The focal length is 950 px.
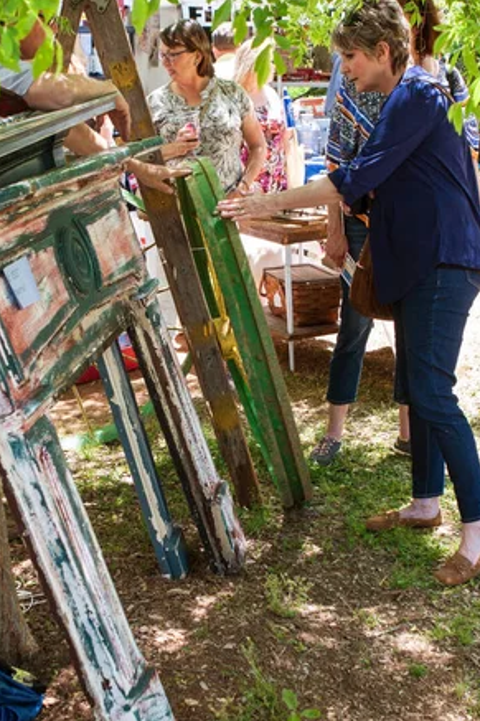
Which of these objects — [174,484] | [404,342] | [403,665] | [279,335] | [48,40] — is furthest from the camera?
[279,335]

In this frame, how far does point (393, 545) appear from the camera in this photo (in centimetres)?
394

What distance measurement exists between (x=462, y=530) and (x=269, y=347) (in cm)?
106

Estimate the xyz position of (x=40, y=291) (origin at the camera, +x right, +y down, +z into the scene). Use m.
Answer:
(-0.50, -0.17, 2.37)

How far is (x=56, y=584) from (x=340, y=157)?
278cm

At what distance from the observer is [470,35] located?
2138 millimetres

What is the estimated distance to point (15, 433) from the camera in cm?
212

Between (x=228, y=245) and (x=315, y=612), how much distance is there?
1483 mm

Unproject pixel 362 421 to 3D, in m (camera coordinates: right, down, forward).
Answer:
(0.69, 0.35, 5.37)

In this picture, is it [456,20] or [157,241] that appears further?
[157,241]

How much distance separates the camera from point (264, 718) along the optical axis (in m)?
2.76

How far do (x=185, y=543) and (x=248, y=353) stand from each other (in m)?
0.82

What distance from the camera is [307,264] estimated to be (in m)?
6.87

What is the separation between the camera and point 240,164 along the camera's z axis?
17.9 ft

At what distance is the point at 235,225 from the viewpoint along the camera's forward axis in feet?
12.7

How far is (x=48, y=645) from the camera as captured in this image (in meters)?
3.13

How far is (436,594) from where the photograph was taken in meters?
3.55

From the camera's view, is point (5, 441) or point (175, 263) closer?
point (5, 441)

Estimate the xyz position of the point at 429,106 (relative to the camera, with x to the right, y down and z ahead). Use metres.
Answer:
(0.65, -0.87, 3.30)

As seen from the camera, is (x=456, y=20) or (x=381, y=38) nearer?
(x=456, y=20)

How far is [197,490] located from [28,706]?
1.10m

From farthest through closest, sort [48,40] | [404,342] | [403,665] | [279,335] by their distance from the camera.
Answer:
[279,335]
[404,342]
[403,665]
[48,40]

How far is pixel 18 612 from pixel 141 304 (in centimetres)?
112
